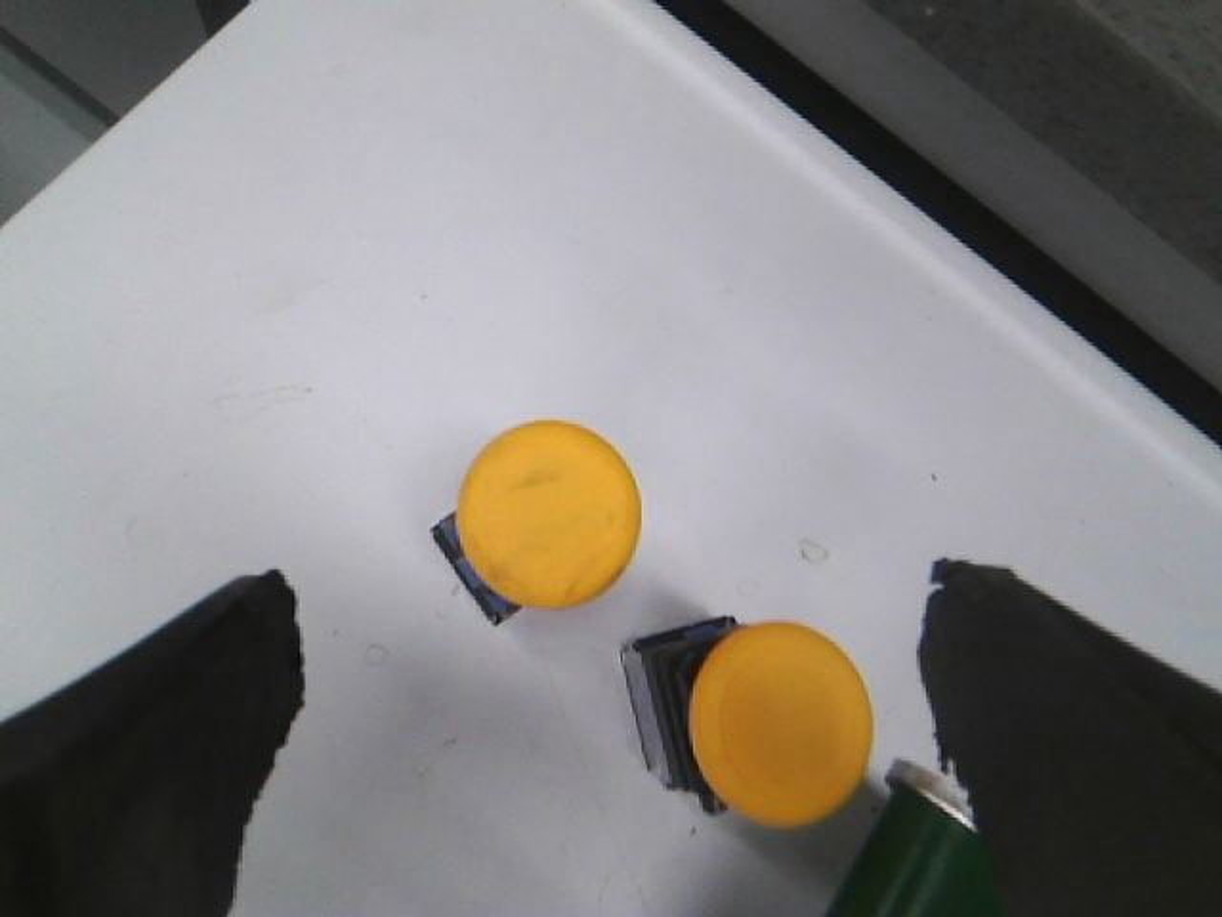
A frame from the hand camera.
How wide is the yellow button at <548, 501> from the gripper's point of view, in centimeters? It's about 3.7 cm across.
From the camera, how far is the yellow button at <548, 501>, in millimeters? The camera is 189 mm from the yellow button at <548, 501>.
